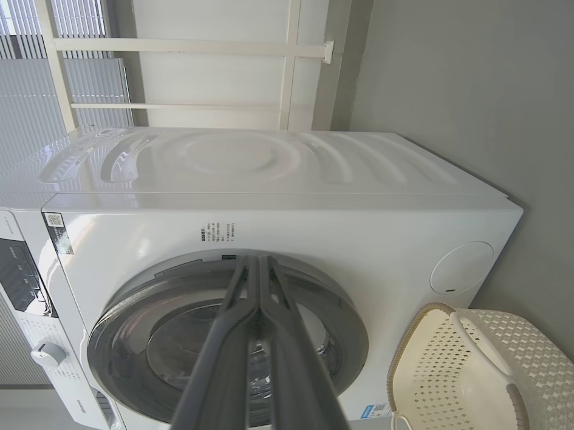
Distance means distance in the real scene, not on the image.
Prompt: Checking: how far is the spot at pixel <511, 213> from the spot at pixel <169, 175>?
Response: 495 mm.

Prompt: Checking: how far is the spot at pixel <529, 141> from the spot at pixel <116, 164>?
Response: 623 mm.

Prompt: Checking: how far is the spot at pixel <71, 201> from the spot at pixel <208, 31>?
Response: 810 mm.

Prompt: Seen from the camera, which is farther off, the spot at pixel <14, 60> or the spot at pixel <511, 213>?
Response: The spot at pixel <14, 60>.

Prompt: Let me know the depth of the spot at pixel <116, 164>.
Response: 439 mm.

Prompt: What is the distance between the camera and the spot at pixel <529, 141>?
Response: 466 mm.

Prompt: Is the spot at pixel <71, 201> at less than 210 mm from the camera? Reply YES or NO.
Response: NO.

